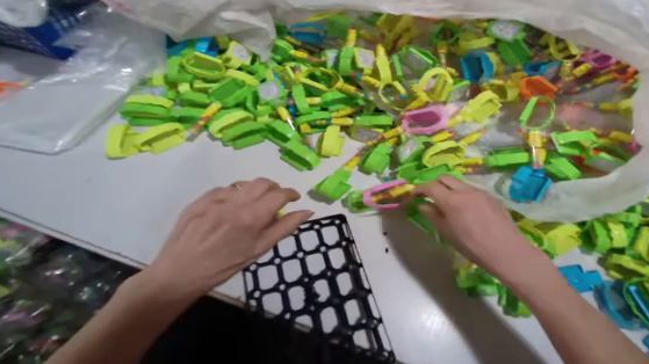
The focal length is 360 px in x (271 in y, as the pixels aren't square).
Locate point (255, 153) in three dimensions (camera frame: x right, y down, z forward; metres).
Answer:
(-0.088, -0.054, 0.508)

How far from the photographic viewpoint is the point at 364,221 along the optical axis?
0.45 meters

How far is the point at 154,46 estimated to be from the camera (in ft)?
1.67

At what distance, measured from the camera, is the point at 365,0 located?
1.374 feet

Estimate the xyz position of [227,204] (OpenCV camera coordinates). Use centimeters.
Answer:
(-7.4, 2.0, 32.0)

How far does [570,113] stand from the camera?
40.8 centimetres

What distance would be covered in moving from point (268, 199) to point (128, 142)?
28.9cm

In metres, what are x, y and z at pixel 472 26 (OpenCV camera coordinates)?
(0.212, -0.295, 0.444)

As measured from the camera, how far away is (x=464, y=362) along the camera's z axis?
0.38 metres

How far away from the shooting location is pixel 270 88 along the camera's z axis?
52.0cm

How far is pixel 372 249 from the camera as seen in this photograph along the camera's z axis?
435 mm

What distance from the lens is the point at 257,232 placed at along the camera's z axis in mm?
315

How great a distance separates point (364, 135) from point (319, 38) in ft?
0.76

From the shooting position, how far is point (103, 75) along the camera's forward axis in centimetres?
54.7

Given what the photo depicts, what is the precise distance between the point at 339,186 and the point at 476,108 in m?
0.22
